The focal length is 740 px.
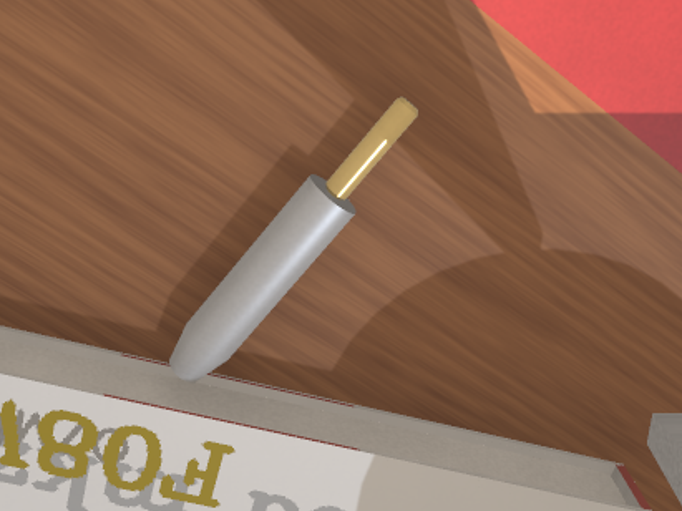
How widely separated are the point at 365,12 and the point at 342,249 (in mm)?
38

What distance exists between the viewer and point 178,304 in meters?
0.126

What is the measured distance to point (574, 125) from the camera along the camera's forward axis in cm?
11.7

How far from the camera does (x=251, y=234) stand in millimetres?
122

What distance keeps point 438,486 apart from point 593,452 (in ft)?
0.113

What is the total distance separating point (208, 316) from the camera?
119 mm

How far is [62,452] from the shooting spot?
12.1cm

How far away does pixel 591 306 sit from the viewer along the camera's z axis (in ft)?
0.426

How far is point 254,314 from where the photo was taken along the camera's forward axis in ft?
0.386

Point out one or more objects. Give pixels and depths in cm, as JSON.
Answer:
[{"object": "plug", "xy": [282, 254], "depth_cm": 11.4}]

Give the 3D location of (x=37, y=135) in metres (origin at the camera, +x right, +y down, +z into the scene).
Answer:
(-0.047, -0.019, 0.114)

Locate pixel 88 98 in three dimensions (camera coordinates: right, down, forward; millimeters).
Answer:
(-39, -24, 112)

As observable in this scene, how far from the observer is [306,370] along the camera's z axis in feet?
0.434
